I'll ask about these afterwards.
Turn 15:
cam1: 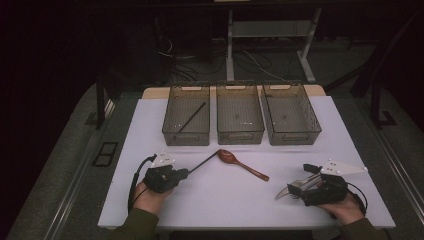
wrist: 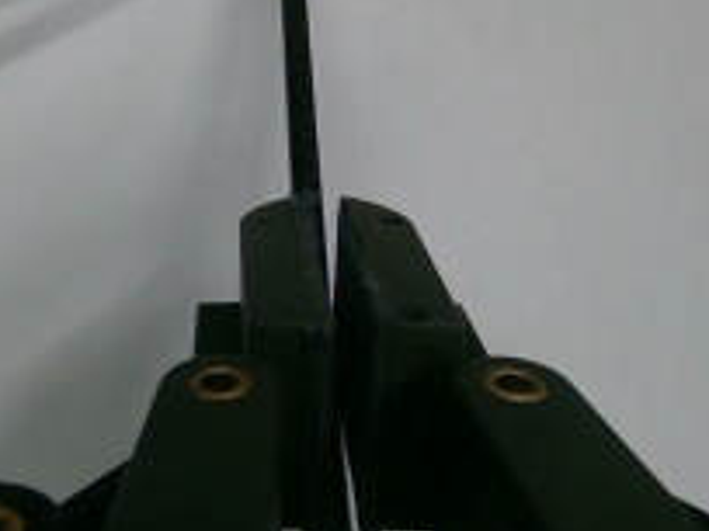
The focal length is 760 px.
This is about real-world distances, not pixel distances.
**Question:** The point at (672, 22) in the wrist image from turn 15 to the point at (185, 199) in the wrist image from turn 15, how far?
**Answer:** 15.0 centimeters

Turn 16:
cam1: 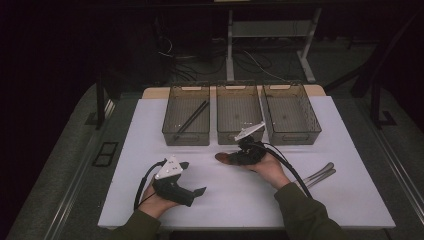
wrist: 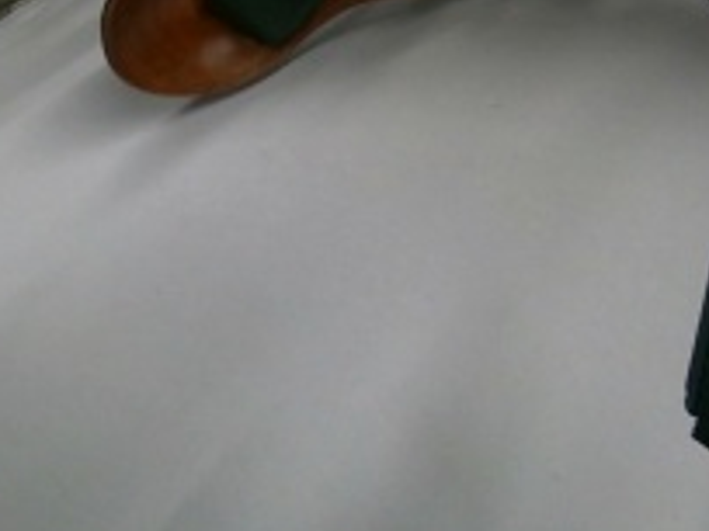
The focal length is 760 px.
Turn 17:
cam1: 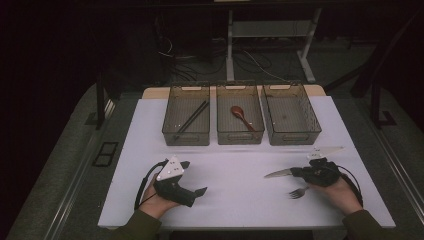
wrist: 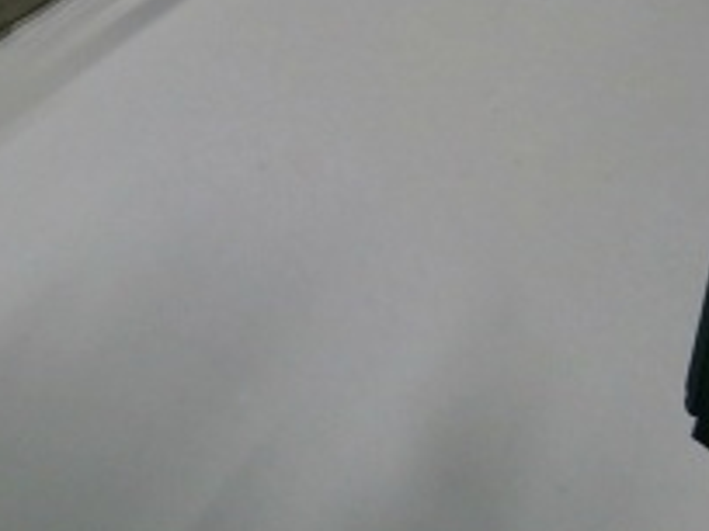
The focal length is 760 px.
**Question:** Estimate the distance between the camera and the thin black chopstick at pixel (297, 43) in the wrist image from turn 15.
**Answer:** 16.9 centimeters

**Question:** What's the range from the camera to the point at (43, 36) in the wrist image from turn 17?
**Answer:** 22.3 centimeters

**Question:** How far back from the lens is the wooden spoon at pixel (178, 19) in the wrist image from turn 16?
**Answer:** 19.8 centimeters

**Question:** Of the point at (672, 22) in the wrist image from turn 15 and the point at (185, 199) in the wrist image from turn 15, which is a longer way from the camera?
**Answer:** the point at (672, 22) in the wrist image from turn 15

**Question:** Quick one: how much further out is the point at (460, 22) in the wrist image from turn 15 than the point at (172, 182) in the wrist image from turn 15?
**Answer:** 4.2 centimeters

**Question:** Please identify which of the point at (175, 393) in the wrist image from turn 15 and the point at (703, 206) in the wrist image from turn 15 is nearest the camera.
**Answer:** the point at (175, 393) in the wrist image from turn 15

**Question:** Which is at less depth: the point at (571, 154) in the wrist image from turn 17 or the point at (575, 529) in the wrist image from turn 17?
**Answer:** the point at (575, 529) in the wrist image from turn 17

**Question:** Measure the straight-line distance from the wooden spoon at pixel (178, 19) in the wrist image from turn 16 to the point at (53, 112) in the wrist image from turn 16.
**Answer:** 4.3 centimeters

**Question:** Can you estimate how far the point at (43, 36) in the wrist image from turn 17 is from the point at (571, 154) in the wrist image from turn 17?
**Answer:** 16.3 centimeters

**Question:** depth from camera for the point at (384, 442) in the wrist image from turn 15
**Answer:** 8.1 centimeters

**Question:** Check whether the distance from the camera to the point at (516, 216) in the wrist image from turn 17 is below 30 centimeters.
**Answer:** yes

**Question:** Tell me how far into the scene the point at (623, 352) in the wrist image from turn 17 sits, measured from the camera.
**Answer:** 18.1 centimeters

